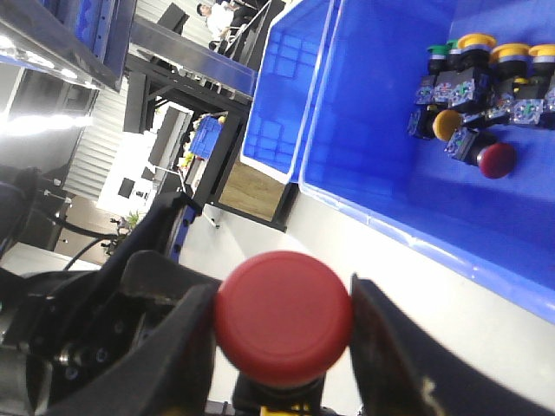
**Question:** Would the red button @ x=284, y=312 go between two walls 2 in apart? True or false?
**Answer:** True

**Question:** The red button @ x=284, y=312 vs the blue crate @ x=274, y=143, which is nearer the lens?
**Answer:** red button

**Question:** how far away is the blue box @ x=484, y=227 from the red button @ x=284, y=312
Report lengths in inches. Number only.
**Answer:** 16.7

